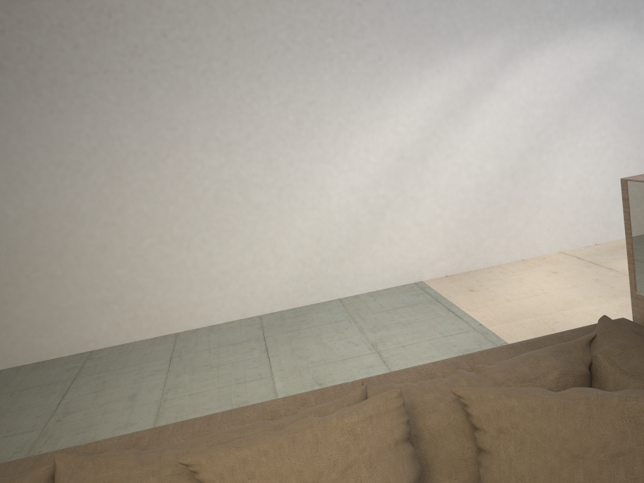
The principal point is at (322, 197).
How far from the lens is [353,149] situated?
399cm

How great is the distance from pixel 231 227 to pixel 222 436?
2749 mm

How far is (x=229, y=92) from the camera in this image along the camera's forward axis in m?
3.80

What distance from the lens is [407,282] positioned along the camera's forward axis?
4.17 metres

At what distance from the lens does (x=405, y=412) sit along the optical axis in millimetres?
1150

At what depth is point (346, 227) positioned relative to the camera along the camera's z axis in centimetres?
405

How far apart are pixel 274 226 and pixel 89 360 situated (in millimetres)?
1499

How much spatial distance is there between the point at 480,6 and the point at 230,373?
304 cm

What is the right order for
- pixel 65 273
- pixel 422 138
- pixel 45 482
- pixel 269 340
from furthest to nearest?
pixel 422 138, pixel 65 273, pixel 269 340, pixel 45 482

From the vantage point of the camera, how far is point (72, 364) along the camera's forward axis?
3.62m

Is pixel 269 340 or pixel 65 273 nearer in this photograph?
pixel 269 340

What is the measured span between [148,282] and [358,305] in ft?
4.80

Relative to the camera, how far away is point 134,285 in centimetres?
383

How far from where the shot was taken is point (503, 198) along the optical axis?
423cm

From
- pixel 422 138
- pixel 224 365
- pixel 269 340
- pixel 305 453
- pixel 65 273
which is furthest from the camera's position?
pixel 422 138

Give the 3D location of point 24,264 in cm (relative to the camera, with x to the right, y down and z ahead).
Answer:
(-198, 44, 370)

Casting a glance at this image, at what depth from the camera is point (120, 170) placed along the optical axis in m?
3.74

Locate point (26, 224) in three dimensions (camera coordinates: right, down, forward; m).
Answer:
(-1.95, 0.18, 3.67)

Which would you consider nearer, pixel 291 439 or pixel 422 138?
pixel 291 439

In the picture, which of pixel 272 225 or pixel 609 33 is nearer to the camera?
pixel 272 225

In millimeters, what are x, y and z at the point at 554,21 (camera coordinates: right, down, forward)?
(1736, -1320, 4153)

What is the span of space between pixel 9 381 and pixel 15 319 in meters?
0.41

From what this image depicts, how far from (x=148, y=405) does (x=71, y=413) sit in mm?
429
